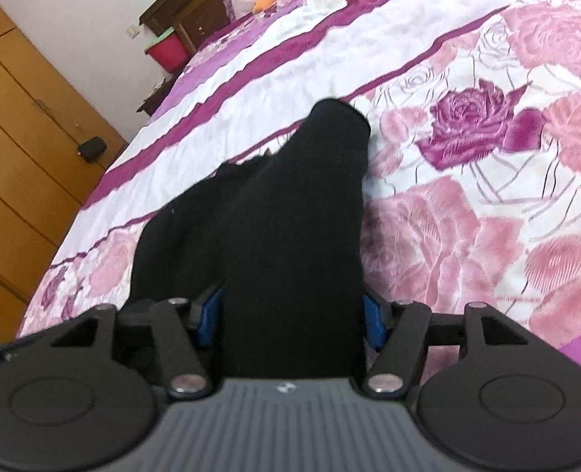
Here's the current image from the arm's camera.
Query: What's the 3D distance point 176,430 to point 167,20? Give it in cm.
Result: About 243.4cm apart.
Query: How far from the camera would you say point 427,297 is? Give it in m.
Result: 0.154m, roughly.
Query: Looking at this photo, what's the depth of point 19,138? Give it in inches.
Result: Roughly 66.9in from the viewpoint.
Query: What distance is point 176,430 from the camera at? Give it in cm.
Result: It's roughly 4.6cm from the lens.
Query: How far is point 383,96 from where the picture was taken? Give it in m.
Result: Roughly 0.272m from the viewpoint.
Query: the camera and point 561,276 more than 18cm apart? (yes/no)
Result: No
